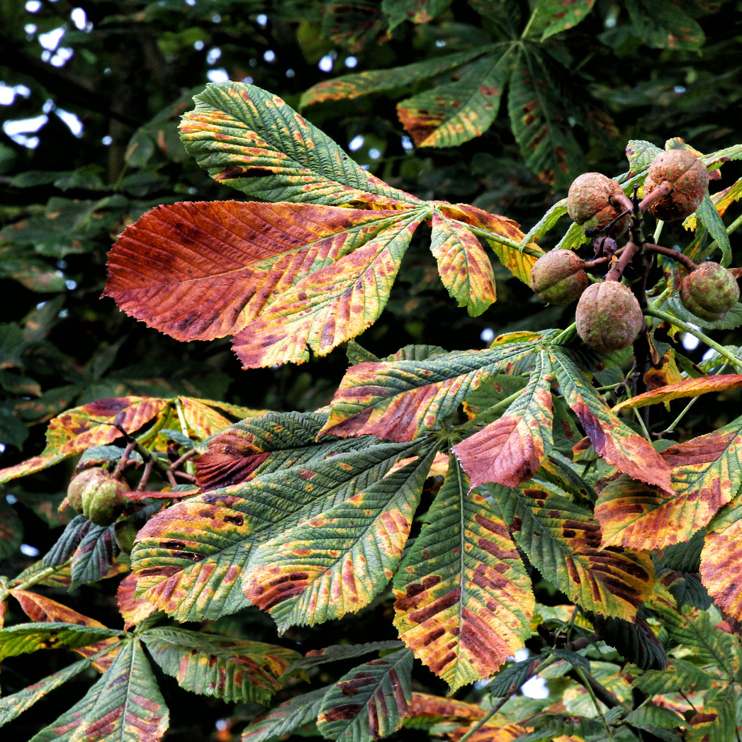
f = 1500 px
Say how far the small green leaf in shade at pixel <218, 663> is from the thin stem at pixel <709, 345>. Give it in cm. Roughly 43.5 cm
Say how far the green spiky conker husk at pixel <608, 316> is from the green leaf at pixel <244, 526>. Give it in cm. Roughly 24.9 cm
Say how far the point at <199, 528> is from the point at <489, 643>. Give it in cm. Roughly 18.7 cm
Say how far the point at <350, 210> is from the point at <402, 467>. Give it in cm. Roughly 16.1 cm
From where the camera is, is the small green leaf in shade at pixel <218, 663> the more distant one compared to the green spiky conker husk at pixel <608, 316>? Yes
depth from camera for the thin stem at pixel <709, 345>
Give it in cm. Roughly 92.4 cm
